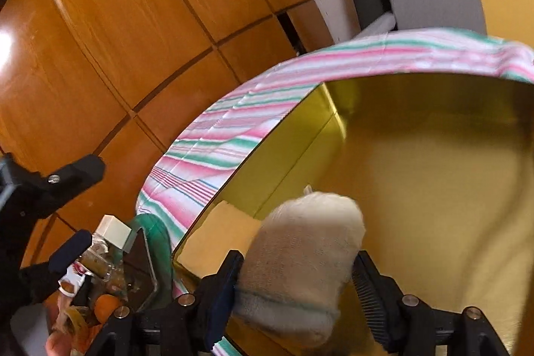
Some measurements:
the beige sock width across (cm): 4.8
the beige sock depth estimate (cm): 9.6
